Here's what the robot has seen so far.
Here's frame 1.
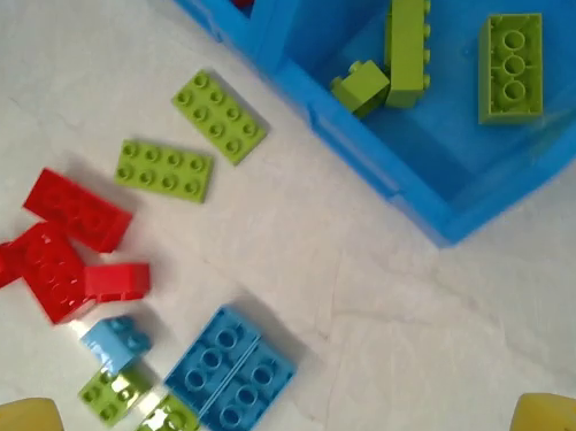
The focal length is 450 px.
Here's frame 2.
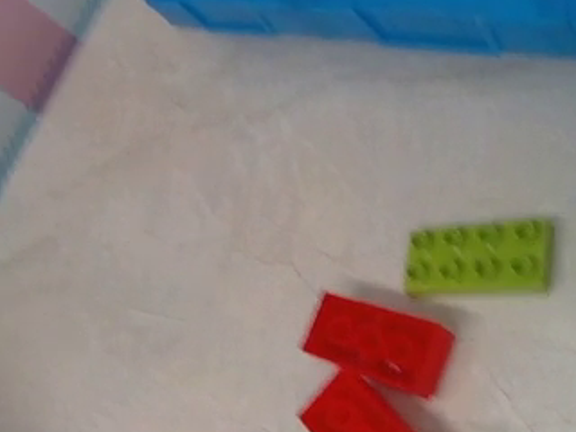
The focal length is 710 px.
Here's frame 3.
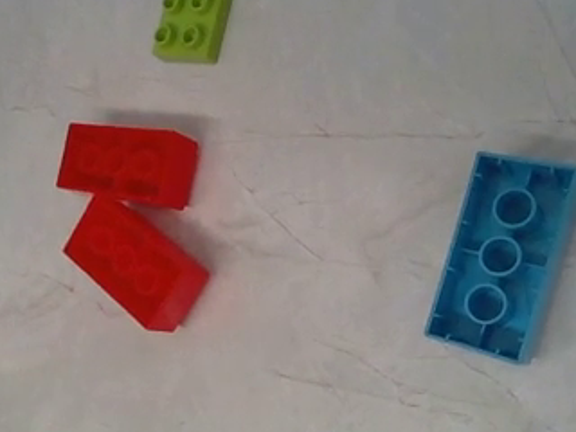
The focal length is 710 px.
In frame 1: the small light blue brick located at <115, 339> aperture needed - 0.033 m
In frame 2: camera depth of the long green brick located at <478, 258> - 0.311 m
